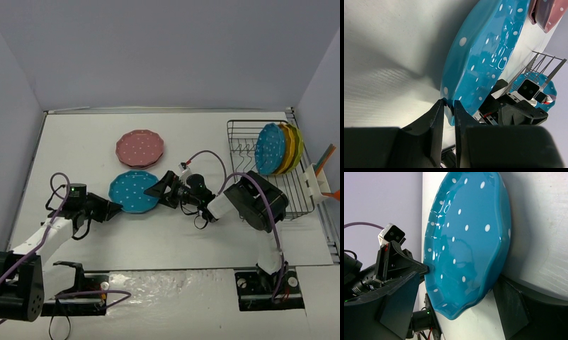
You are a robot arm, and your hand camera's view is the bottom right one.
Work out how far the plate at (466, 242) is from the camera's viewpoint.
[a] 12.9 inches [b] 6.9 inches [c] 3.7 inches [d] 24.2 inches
b
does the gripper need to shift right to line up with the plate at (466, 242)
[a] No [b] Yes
b
